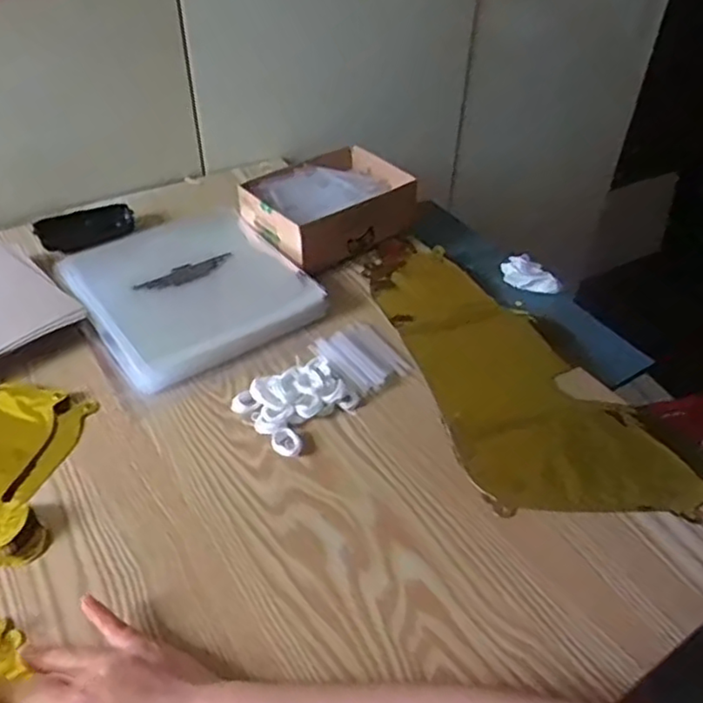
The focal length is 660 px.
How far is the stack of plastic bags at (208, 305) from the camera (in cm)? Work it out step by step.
Edges: (120, 370), (317, 280)
Physical size ≈ 23.4 cm
Size in pixels = √((317 - 120)² + (370 - 280)²) = 217 px
Depth = focal length × physical size / size in pixels = 660 × 23.4 / 217 = 71.2 cm
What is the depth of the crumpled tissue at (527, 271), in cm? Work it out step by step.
Edges: (508, 257), (557, 294)
Physical size ≈ 7.4 cm
Size in pixels = √((557 - 508)² + (294 - 257)²) = 61 px
Depth = focal length × physical size / size in pixels = 660 × 7.4 / 61 = 80.1 cm
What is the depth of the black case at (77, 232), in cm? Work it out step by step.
Edges: (39, 239), (134, 217)
Physical size ≈ 11.7 cm
Size in pixels = √((134 - 39)² + (239 - 217)²) = 98 px
Depth = focal length × physical size / size in pixels = 660 × 11.7 / 98 = 78.8 cm
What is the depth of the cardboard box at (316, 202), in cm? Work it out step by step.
Edges: (261, 236), (415, 177)
Physical size ≈ 20.4 cm
Size in pixels = √((415 - 261)² + (236 - 177)²) = 165 px
Depth = focal length × physical size / size in pixels = 660 × 20.4 / 165 = 81.6 cm
